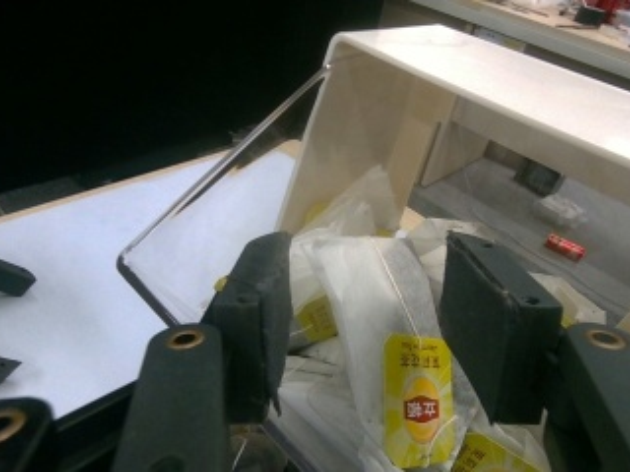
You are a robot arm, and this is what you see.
How far does the point seen at (540, 93) sit from the yellow tag seen at (418, 400), in millimetres? Return JSON.
Answer: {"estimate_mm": 94}
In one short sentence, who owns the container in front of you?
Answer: I can't tell from the photo who owns it.
Point (115, 301) and the tea bag seen at (375, 295): which one is nearer to the camera? Return JSON.
Answer: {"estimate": "tea bag seen at (375, 295)"}
Which is at less depth: point (365, 266) or point (85, 290)? Return JSON.
Answer: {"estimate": "point (365, 266)"}
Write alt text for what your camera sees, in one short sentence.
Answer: Dark gripper fingers reach into a white container of tea bags with yellow tags.
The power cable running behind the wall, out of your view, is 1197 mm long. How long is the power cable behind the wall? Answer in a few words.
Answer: 1197 mm
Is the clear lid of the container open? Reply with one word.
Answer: Yes
